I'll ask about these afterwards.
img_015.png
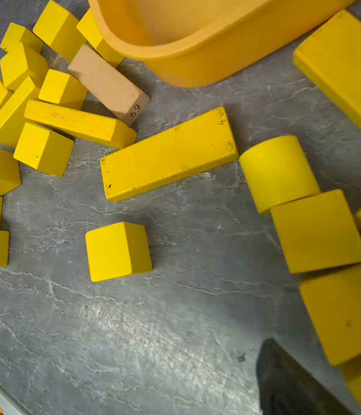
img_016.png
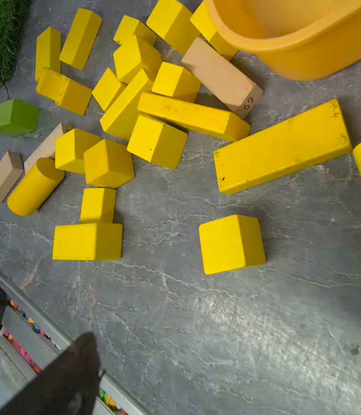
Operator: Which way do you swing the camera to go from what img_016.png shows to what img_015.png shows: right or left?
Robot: right
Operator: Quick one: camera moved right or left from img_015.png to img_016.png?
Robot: left
